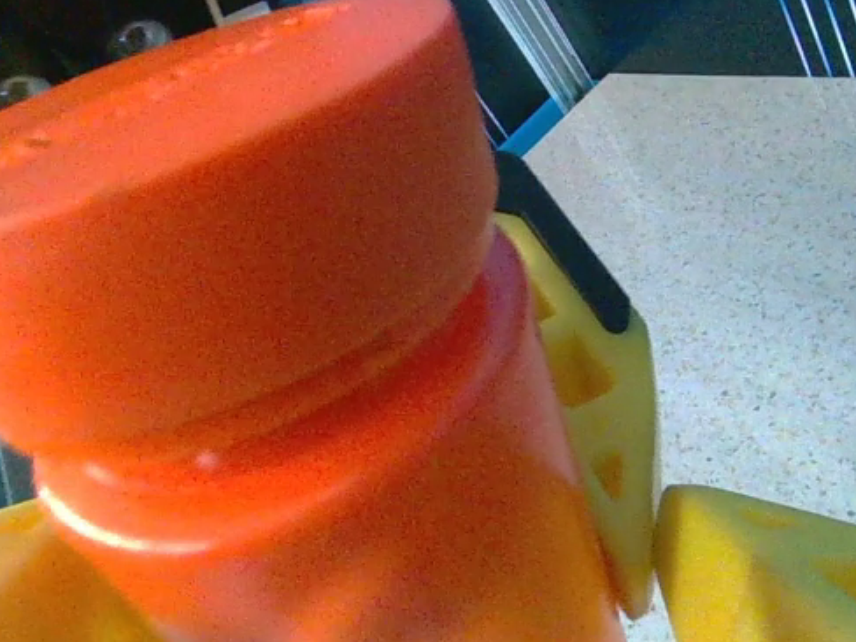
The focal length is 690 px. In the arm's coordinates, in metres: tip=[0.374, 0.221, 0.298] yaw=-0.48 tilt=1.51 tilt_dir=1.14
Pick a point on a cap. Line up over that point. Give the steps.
Cap: pixel (181, 225)
Where the gripper would land: (386, 521)
Error right in the picture ≈ 0.023 m (as if seen from straight overhead; perspective puts the point's pixel left of the landing spot)
Error up in the picture ≈ -0.024 m (as if seen from straight overhead; perspective puts the point's pixel above the landing spot)
Picture right, in the arm's axes = (cos(yaw), sin(yaw)) = (cos(-0.48), sin(-0.48)) = (0.887, -0.462)
Picture up, in the arm's axes = (-sin(yaw), cos(yaw)) = (0.462, 0.887)
Move = error right × picture right + error up × picture up = 0.023 × (0.887, -0.462) + (-0.024) × (0.462, 0.887) = (0.009, -0.032) m
Goal = tip + move = (0.374, 0.221) + (0.009, -0.032) = (0.383, 0.189) m
Length of the move = √(0.009² + (-0.032)²) = 0.033 m
Lined up already (within 0.02 m)? 0.033 ≥ 0.02, so no
